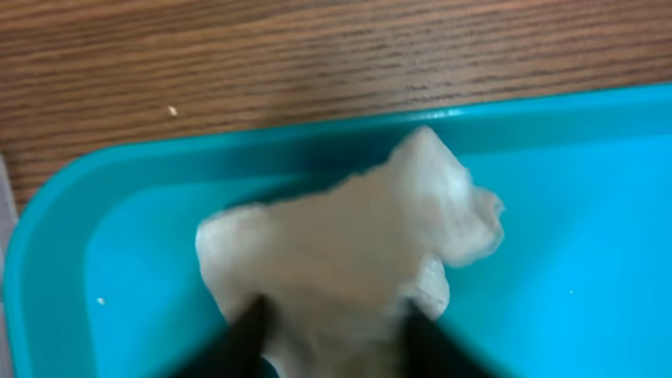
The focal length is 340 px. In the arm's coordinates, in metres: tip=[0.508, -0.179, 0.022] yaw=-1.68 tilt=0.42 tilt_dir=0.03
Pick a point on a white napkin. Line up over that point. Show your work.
White napkin: pixel (339, 250)
Spot straight below the gripper: (333, 310)
Gap right in the picture ≈ 0.001 m
Gap up in the picture ≈ 0.017 m
Picture right, in the arm's axes = (cos(yaw), sin(yaw)) = (cos(-1.68), sin(-1.68)) = (-0.109, -0.994)
Picture up, in the arm's axes = (-sin(yaw), cos(yaw)) = (0.994, -0.109)
Move = gap right × picture right + gap up × picture up = 0.001 × (-0.109, -0.994) + 0.017 × (0.994, -0.109) = (0.017, -0.003) m
Goal = tip + move = (0.508, -0.179) + (0.017, -0.003) = (0.525, -0.182) m
Distance to move = √(0.017² + (-0.003)²) = 0.017 m
Lined up to begin with (within 0.02 m)? 0.017 < 0.02, so yes
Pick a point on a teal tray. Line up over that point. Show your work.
Teal tray: pixel (561, 306)
Spot straight below the gripper: (333, 310)
Gap right in the picture ≈ 0.075 m
Gap up in the picture ≈ -0.006 m
Picture right, in the arm's axes = (cos(yaw), sin(yaw)) = (cos(-1.68), sin(-1.68)) = (-0.109, -0.994)
Picture up, in the arm's axes = (-sin(yaw), cos(yaw)) = (0.994, -0.109)
Move = gap right × picture right + gap up × picture up = 0.075 × (-0.109, -0.994) + (-0.006) × (0.994, -0.109) = (-0.014, -0.074) m
Goal = tip + move = (0.508, -0.179) + (-0.014, -0.074) = (0.494, -0.253) m
Distance to move = √((-0.014)² + (-0.074)²) = 0.075 m
Lined up to begin with (within 0.02 m)? 0.075 ≥ 0.02, so no
